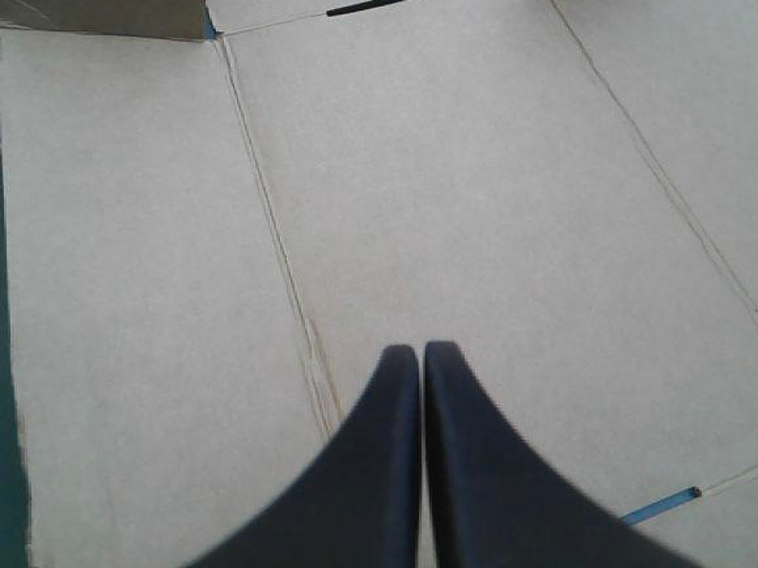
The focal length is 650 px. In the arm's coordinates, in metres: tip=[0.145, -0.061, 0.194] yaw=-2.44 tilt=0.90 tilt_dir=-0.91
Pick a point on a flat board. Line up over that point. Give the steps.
Flat board: pixel (460, 176)
Where the gripper would land: (402, 515)
Gap right in the image ≈ 0.035 m
Gap up in the image ≈ 0.178 m
Image right, in the arm's axes = (cos(yaw), sin(yaw)) = (cos(-2.44), sin(-2.44)) = (-0.764, -0.645)
Image up, in the arm's axes = (-sin(yaw), cos(yaw)) = (0.645, -0.764)
Move = gap right · image right + gap up · image up = 0.035 · (-0.764, -0.645) + 0.178 · (0.645, -0.764) = (0.088, -0.159) m
New position = tip + move = (0.145, -0.061) + (0.088, -0.159) = (0.233, -0.220) m
Distance to move = √(0.088² + (-0.159)²) = 0.182 m
Lined up to begin with (within 0.02 m)? 0.182 ≥ 0.02, so no
